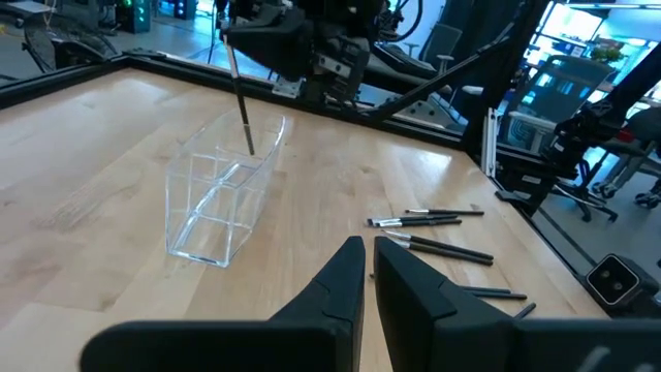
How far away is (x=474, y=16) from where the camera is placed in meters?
3.920

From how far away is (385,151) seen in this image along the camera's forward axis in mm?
614

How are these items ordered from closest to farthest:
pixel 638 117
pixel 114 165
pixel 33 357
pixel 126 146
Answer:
pixel 33 357 → pixel 114 165 → pixel 126 146 → pixel 638 117

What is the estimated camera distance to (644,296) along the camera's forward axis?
0.339 metres

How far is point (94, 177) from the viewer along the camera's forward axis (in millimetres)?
335

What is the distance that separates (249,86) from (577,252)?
2.486 m

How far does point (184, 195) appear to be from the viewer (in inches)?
13.68

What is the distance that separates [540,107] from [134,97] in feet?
7.257

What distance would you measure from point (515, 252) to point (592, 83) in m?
1.957

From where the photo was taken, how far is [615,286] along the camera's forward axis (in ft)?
1.180

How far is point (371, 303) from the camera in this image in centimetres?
28.9

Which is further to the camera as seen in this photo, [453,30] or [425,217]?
[453,30]

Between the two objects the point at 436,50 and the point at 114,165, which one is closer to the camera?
the point at 114,165

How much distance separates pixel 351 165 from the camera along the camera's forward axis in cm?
52.1

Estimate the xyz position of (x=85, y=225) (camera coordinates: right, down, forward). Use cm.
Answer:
(-20.8, 3.1, 27.8)

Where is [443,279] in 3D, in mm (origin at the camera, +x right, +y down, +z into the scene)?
(24, 20, 73)

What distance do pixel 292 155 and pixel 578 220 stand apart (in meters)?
3.128

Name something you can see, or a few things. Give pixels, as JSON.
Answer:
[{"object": "clear oblong tray", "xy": [222, 202]}]
